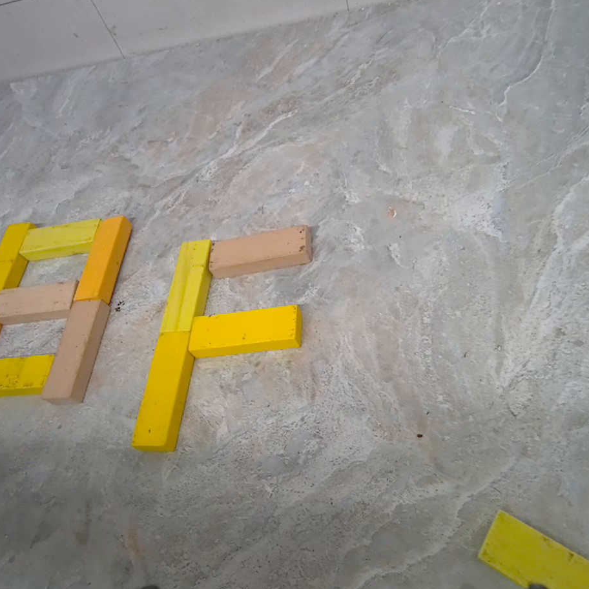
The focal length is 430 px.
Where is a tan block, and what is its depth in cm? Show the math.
Location: (271, 250)
Opposite edges: (209, 261), (310, 243)
Apparent size = √((310 − 209)² + (261 − 243)²) = 103 px
Actual size ≈ 9.3 cm
Distance from the camera = focal length × actual size / apparent size = 430 × 9.3 / 103 = 38.8 cm
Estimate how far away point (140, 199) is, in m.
0.461
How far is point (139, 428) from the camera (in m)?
0.325
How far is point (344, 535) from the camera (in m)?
0.276
